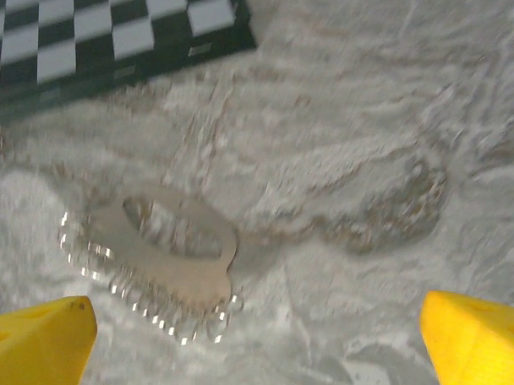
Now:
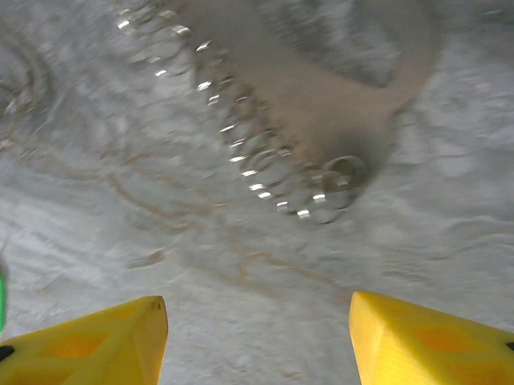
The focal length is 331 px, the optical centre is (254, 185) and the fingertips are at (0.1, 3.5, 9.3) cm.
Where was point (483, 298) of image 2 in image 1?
out of view
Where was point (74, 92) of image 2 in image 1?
[9, 299]
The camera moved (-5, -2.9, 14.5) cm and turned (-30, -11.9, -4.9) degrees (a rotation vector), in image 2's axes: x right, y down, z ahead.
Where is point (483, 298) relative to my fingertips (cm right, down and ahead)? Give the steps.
Same point in image 1: out of view, so can't triangulate
Depth: about 12.7 cm
Right of the camera = (x - centre x) * depth / focal length = (483 - 254) * 12.7 / 331 = 8.8 cm
Down from the camera = (y - centre y) * depth / focal length = (298 - 185) * 12.7 / 331 = 4.3 cm
From the fingertips = (right, down, depth) - fingertips = (8.8, 4.3, 12.7) - (0.1, 3.5, 9.3) = (8.7, 0.8, 3.4) cm
Between the fingers? no
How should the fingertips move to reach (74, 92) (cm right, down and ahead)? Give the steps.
Same point in image 1: (9, 299)
Lens distortion: small, but there's too little parallax to triangulate reliably
Depth: about 17.7 cm
Right of the camera = (x - centre x) * depth / focal length = (74 - 254) * 17.7 / 331 = -9.6 cm
Down from the camera = (y - centre y) * depth / focal length = (92 - 185) * 17.7 / 331 = -5.0 cm
From the fingertips = (right, down, depth) - fingertips = (-9.6, -5.0, 17.7) - (0.1, 3.5, 9.3) = (-9.7, -8.5, 8.4) cm
Between the fingers? no
